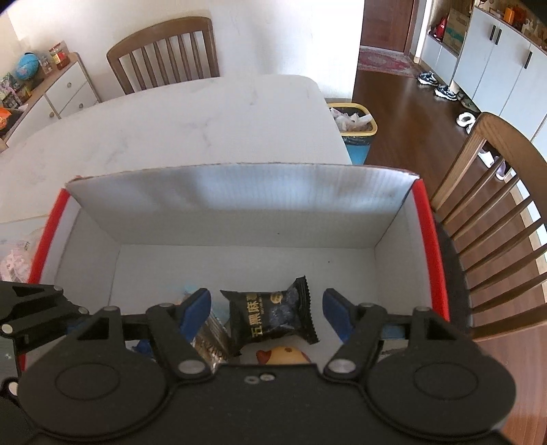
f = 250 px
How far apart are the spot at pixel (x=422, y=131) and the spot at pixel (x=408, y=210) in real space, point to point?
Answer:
Around 1698 mm.
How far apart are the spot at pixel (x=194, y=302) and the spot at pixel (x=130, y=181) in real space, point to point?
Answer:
Around 105 mm.
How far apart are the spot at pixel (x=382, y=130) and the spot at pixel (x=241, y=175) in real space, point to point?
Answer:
Around 1562 mm.
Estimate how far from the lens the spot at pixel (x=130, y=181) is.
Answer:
Maybe 161 mm.
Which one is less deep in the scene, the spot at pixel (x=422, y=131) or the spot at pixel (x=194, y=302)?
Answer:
The spot at pixel (x=194, y=302) is closer to the camera.
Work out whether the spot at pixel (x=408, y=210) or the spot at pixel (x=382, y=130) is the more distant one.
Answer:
That's the spot at pixel (x=382, y=130).
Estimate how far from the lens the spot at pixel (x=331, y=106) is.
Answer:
Depth: 1039 mm.
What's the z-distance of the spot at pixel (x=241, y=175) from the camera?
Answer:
The spot at pixel (x=241, y=175) sits about 156 mm away.
